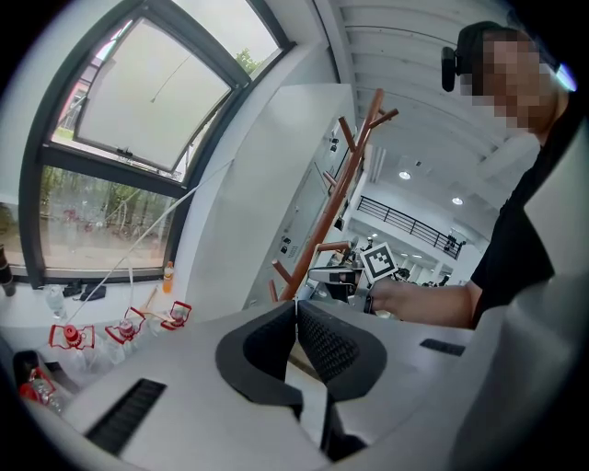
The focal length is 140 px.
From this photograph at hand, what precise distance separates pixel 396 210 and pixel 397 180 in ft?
4.642

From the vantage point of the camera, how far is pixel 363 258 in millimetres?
269

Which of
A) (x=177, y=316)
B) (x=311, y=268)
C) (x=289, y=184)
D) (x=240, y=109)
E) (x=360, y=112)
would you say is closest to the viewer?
(x=311, y=268)

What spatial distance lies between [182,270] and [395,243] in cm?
724.6

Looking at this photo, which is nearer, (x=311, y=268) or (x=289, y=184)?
(x=311, y=268)

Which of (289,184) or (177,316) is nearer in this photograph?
(289,184)

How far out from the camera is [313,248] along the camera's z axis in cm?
36.4

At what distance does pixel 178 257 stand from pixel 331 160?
1134 mm

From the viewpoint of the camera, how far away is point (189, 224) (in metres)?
0.758

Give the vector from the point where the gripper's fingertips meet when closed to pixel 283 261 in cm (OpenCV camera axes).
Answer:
(-6.7, 8.5, 56.4)

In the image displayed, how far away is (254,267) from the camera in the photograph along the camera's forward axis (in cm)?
51.7

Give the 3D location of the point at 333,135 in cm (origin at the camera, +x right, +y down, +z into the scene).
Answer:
(16.5, -43.0, 52.2)

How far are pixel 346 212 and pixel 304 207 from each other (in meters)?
5.955

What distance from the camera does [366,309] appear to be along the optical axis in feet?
0.887

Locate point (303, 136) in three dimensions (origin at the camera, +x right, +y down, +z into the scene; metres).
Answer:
(0.030, -0.392, 0.492)

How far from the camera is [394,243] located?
18.536 feet

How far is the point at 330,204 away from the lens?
35.8cm

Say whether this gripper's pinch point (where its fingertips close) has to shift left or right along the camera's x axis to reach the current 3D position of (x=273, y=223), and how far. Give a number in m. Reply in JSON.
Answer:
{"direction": "left", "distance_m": 0.088}

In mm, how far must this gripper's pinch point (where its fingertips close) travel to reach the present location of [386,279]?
245

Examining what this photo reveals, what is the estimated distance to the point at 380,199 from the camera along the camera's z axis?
19.521 feet

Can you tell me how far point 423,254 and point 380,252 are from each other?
295.70 inches

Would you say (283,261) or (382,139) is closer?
(283,261)

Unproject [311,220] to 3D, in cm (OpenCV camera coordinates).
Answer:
(8.4, -7.2, 73.3)

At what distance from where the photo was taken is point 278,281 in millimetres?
733

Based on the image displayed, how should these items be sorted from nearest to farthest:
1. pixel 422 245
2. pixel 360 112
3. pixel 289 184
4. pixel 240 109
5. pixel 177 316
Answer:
pixel 289 184 < pixel 177 316 < pixel 240 109 < pixel 360 112 < pixel 422 245

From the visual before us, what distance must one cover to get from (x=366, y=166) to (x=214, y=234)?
6630 mm

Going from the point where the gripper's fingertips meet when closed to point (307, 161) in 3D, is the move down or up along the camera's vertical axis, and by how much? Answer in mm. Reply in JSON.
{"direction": "up", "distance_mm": 318}
